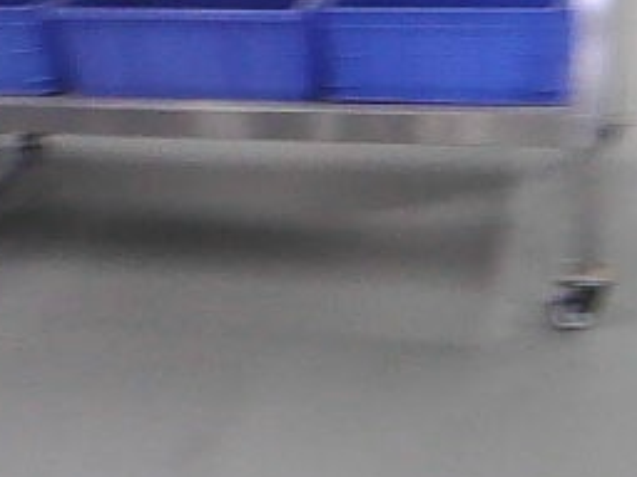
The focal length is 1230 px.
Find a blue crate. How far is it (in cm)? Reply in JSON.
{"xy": [474, 33], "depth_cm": 198.8}
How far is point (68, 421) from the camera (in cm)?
201.7
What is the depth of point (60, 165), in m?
2.949
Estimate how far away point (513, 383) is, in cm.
202.2
